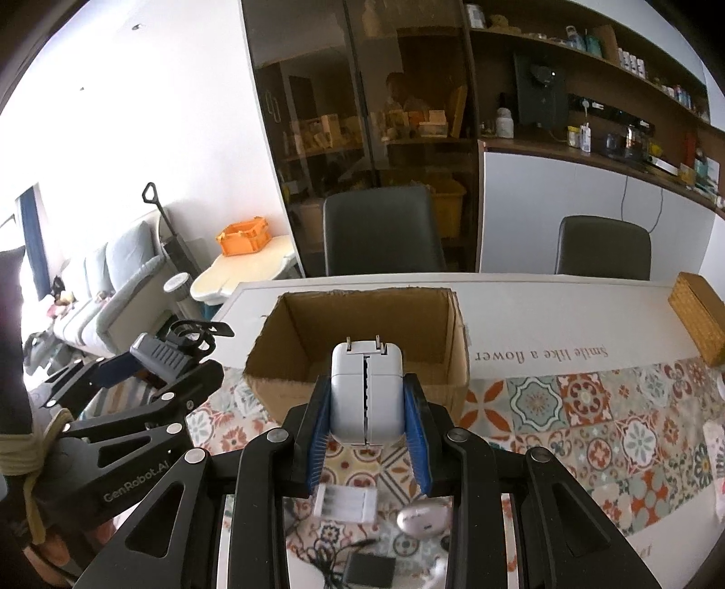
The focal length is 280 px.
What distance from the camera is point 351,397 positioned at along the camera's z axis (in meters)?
0.098

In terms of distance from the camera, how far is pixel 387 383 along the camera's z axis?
0.101 m

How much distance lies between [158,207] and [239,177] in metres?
0.604

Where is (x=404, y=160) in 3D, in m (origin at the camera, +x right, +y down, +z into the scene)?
(0.160, -0.642, 1.054)

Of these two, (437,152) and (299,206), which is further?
(299,206)

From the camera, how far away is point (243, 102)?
111.7 cm

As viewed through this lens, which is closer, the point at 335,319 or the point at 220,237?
the point at 335,319

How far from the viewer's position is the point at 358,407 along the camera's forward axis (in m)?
0.096

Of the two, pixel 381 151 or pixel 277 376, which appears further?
pixel 381 151

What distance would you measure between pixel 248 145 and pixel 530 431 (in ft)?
5.714

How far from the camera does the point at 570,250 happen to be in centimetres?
54.7

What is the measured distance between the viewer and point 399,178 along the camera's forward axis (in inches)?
43.16

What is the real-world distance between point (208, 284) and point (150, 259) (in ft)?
2.883

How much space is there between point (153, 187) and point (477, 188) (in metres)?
1.847

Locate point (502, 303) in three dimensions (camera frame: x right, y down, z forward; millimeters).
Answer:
(279, -18, 528)

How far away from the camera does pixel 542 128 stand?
35.23 inches

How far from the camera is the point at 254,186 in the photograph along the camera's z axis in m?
1.453

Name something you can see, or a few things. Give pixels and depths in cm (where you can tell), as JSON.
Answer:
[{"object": "white power adapter", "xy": [366, 394], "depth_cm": 9.8}, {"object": "patterned cloth", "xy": [589, 407], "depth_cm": 31.2}, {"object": "woven box", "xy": [700, 317]}]
